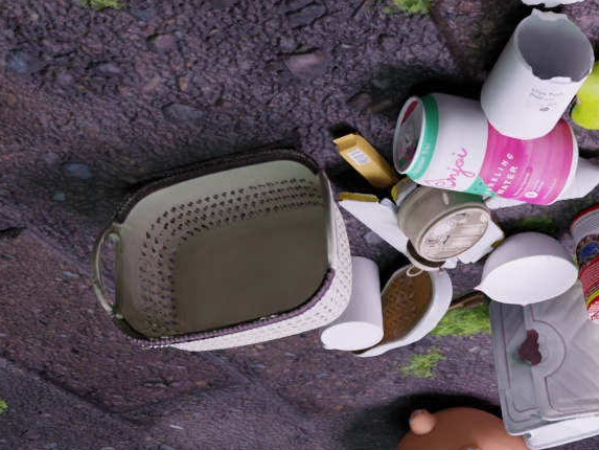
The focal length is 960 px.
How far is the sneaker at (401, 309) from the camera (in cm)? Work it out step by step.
Edges: (412, 265), (374, 356)
Physical size parallel to the image plane ≈ 12.4 cm
Size in the image = √((412 − 374)² + (356 − 265)²) = 99 px
Depth = focal length × physical size / size in the image = 960 × 12.4 / 99 = 120.2 cm
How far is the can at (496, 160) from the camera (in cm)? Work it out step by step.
Edges: (395, 132), (575, 164)
Physical size parallel to the image plane ≈ 17.7 cm
Size in the image = √((575 − 395)² + (164 − 132)²) = 183 px
Depth = focal length × physical size / size in the image = 960 × 17.7 / 183 = 92.9 cm
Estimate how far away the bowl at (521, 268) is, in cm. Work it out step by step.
Edges: (482, 270), (578, 270)
Physical size parallel to the image plane ≈ 11.5 cm
Size in the image = 578 − 482 = 96 px
Depth = focal length × physical size / size in the image = 960 × 11.5 / 96 = 115.0 cm
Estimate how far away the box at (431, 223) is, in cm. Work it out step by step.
Edges: (338, 196), (503, 238)
Physical size parallel to the image plane ≈ 18.8 cm
Size in the image = √((503 − 338)² + (238 − 196)²) = 170 px
Depth = focal length × physical size / size in the image = 960 × 18.8 / 170 = 106.2 cm
